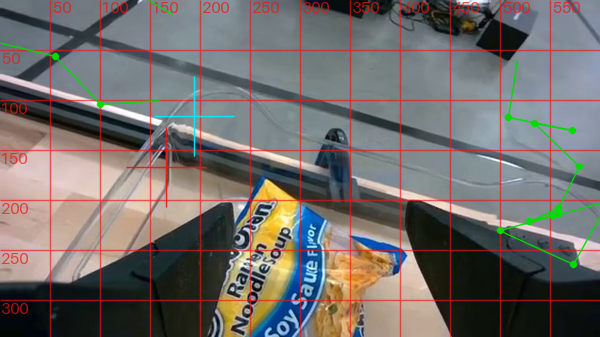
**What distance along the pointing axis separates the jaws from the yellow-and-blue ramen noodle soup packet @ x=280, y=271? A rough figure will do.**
2 inches

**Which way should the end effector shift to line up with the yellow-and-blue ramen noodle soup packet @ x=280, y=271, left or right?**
left

